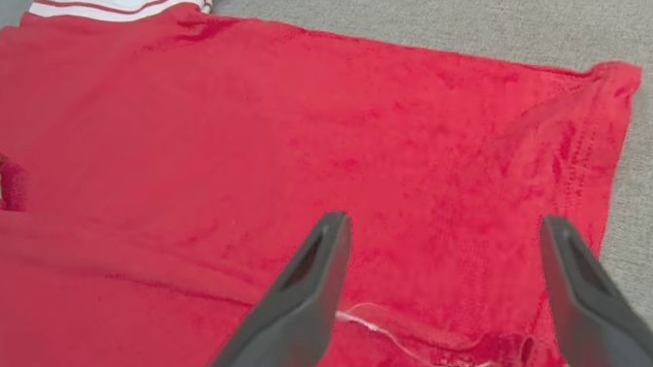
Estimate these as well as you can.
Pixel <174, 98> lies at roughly 310 millimeters from the camera.
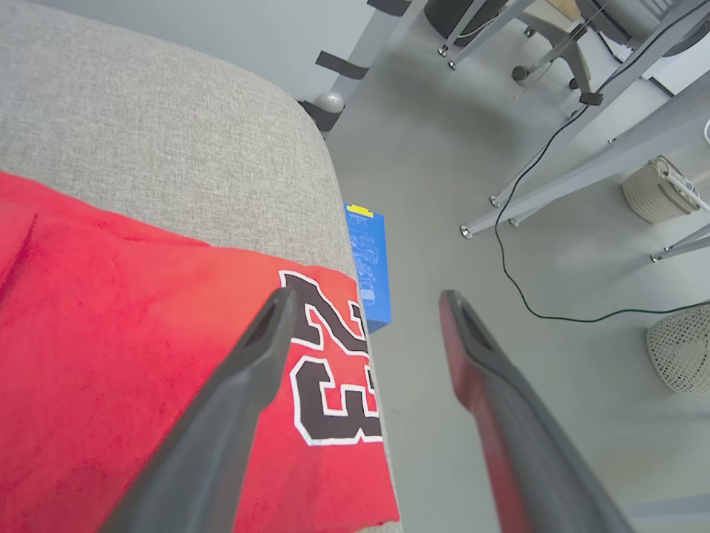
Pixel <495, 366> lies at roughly 79 millimeters from the camera.
